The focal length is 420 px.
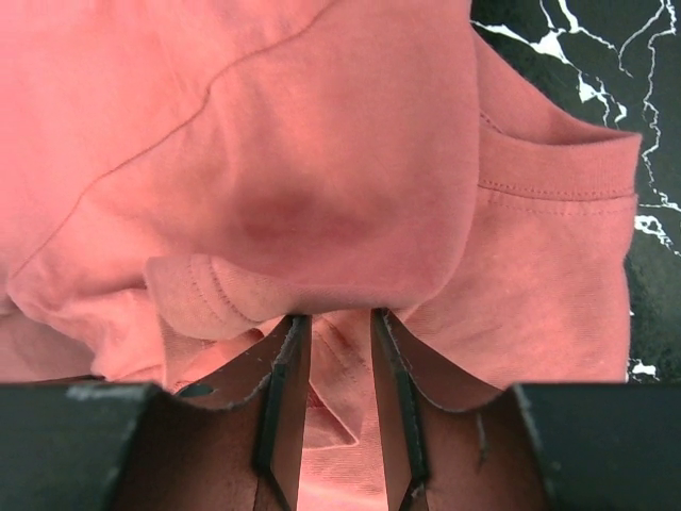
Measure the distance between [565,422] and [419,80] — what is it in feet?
0.411

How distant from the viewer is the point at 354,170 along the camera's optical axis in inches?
5.85

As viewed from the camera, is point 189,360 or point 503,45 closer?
point 503,45

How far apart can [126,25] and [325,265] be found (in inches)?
4.66

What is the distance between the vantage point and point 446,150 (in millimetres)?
138

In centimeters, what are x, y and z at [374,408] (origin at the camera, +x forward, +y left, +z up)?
(16.6, -1.2, -5.9)

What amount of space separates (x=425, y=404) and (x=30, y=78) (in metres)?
0.203

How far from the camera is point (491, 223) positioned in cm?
14.7

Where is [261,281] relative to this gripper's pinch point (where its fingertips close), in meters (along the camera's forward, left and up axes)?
(-0.009, 0.026, 0.012)

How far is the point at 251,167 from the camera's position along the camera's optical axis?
0.155 meters

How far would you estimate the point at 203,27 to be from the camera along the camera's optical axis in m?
0.136

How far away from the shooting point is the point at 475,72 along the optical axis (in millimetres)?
133

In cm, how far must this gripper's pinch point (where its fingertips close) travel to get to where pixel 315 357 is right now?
2.4

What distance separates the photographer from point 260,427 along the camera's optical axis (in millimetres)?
67

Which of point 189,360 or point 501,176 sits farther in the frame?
point 189,360

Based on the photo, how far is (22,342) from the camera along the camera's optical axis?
204mm

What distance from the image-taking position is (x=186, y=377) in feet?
0.604

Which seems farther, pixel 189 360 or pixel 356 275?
pixel 189 360

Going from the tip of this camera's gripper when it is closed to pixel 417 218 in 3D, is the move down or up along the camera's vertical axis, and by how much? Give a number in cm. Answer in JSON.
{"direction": "up", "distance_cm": 3.4}

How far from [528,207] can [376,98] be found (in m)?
0.063

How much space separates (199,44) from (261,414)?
0.410ft

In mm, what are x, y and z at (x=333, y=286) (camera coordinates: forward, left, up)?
(142, 4, -9)

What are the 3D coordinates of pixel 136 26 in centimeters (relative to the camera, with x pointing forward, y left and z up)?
(15.5, 7.8, 8.8)

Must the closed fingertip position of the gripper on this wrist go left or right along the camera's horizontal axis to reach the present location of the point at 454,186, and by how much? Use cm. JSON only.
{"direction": "right", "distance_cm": 3.9}

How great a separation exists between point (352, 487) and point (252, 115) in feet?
0.515
